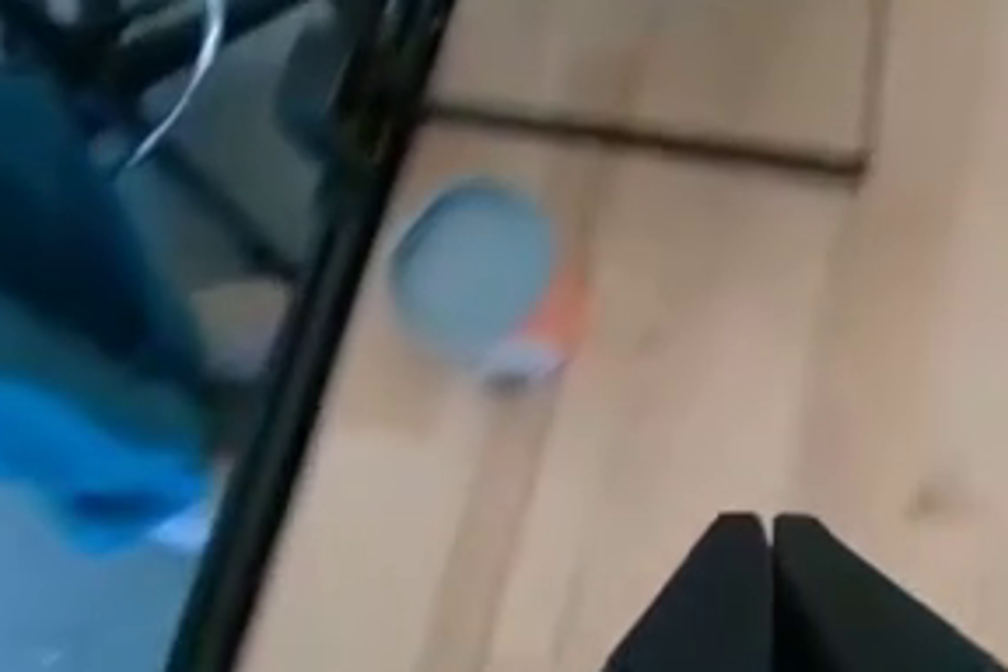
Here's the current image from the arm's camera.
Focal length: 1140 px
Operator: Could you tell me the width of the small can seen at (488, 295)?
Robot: 2.4 inches
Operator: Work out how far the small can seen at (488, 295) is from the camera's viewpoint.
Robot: 16.1 inches
